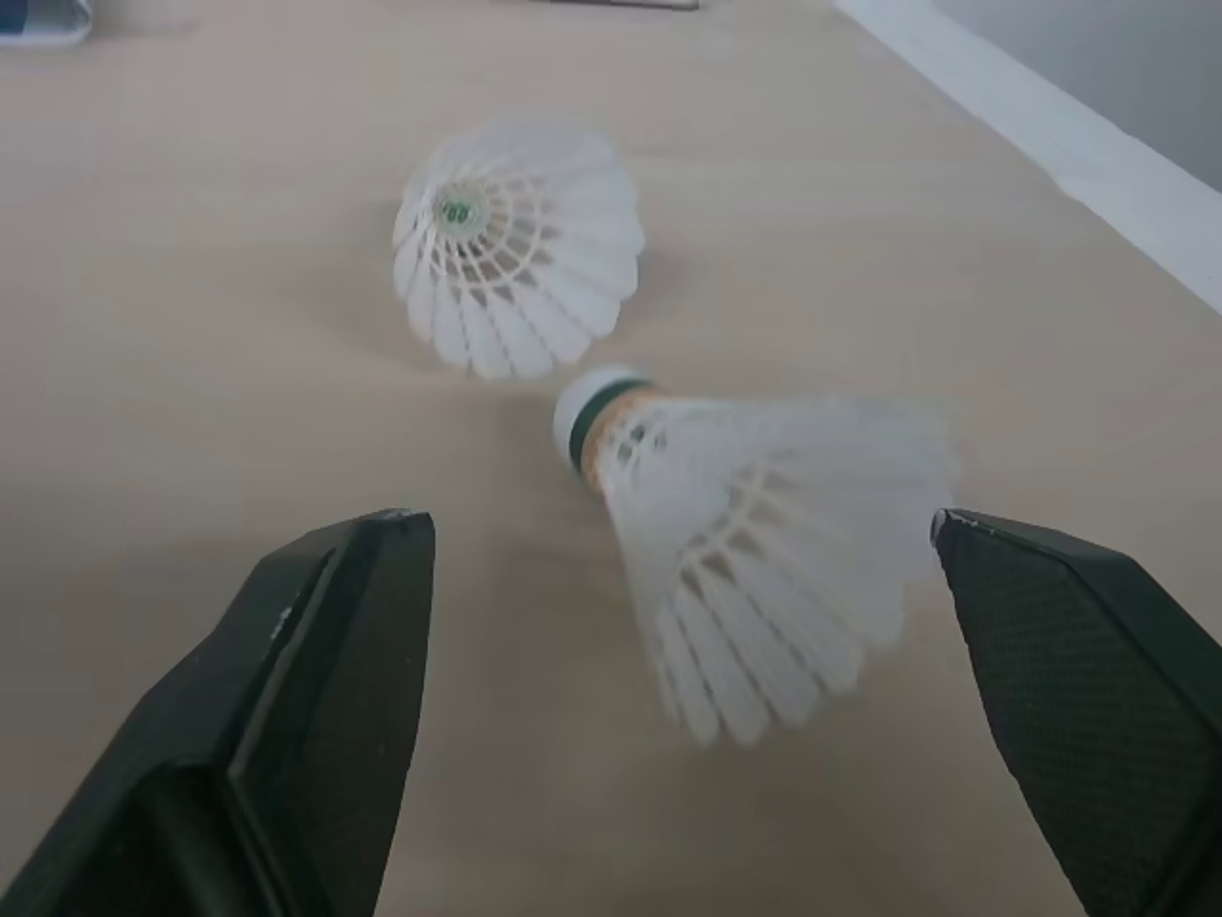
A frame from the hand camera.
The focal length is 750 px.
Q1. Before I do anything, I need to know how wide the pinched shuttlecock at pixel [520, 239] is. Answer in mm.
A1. The pinched shuttlecock at pixel [520, 239]: about 59 millimetres.

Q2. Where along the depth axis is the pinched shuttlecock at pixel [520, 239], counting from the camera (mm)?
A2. Depth: 180 millimetres.

